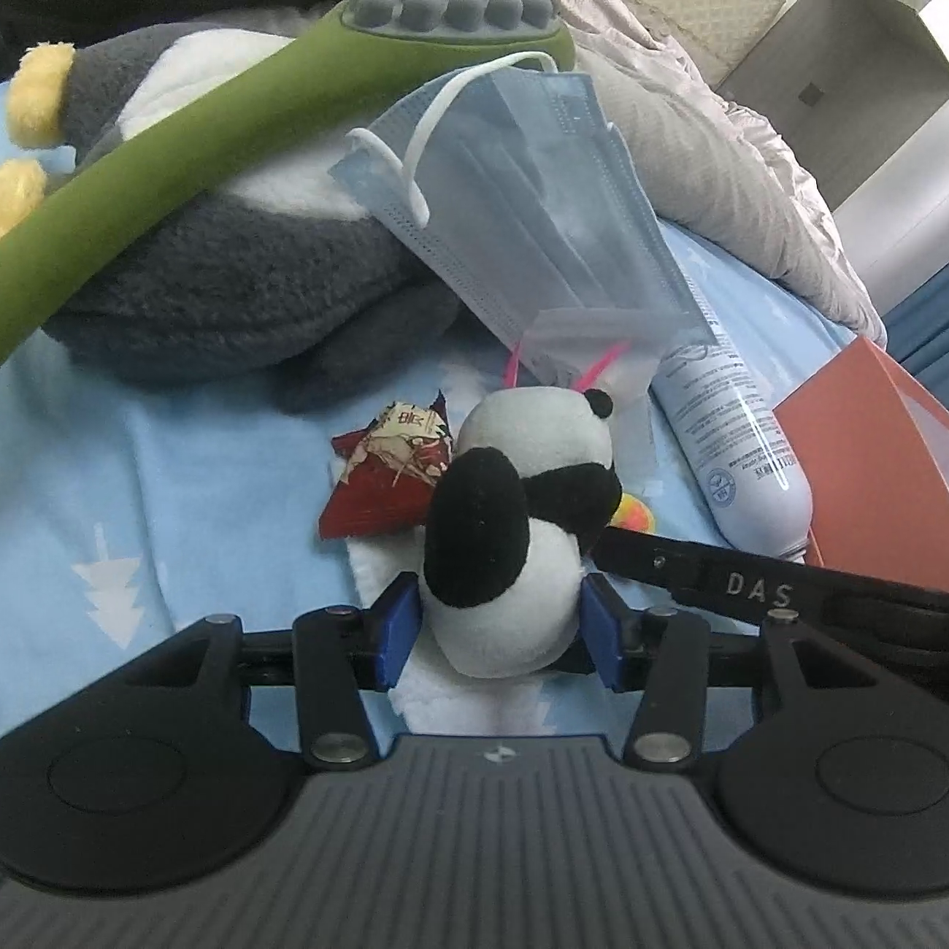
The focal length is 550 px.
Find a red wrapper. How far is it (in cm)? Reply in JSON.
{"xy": [396, 459], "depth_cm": 16.8}
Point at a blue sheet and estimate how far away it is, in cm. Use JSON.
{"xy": [92, 515], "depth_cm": 13.5}
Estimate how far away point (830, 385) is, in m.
0.295
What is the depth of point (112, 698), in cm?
5.8
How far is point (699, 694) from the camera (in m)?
0.072
